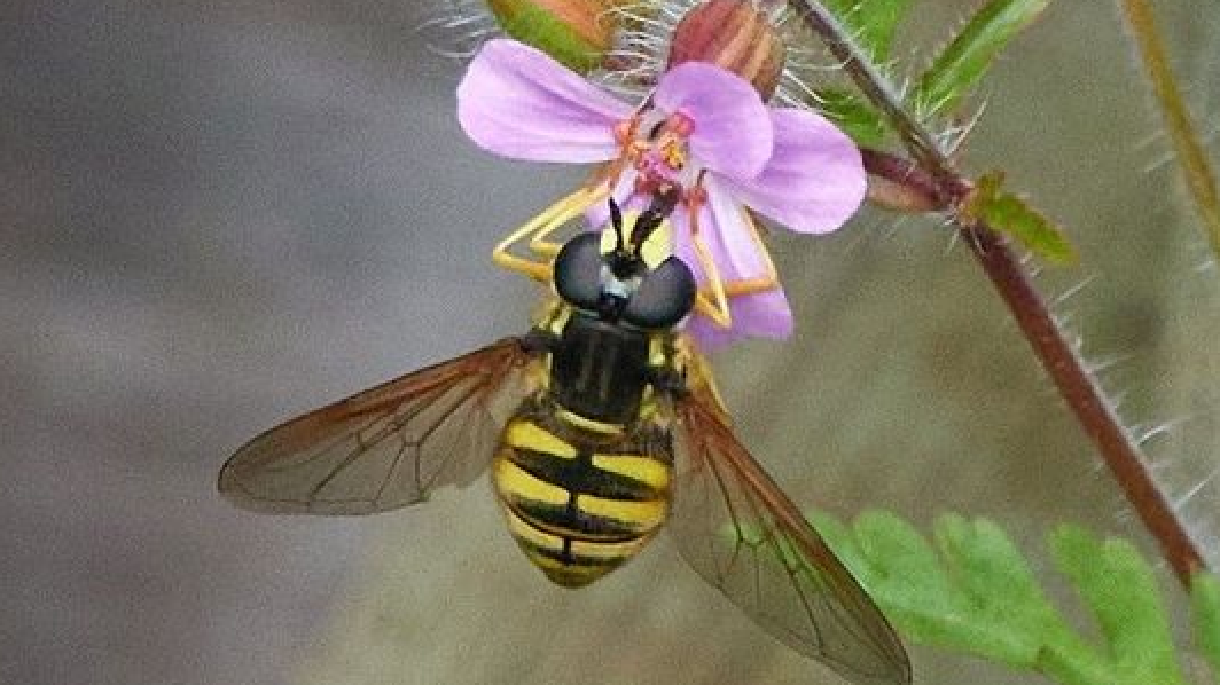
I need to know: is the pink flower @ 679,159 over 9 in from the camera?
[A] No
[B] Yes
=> A
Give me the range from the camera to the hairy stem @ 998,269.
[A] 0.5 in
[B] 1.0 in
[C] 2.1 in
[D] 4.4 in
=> D
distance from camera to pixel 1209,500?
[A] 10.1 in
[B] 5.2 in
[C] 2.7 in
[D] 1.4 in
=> B
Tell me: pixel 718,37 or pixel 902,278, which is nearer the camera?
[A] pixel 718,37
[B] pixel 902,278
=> A
